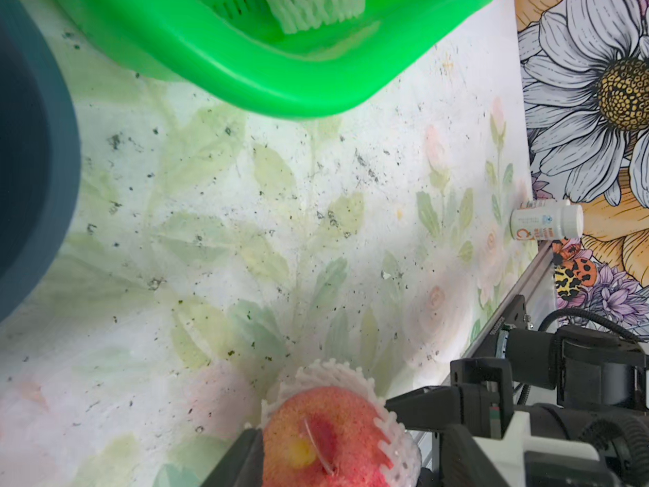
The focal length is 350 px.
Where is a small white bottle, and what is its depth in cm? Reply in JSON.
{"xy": [545, 220], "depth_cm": 46.1}
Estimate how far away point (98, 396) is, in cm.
13.8
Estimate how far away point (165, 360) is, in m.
0.157
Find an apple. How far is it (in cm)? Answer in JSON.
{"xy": [325, 459], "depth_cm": 14.1}
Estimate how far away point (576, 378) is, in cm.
36.9
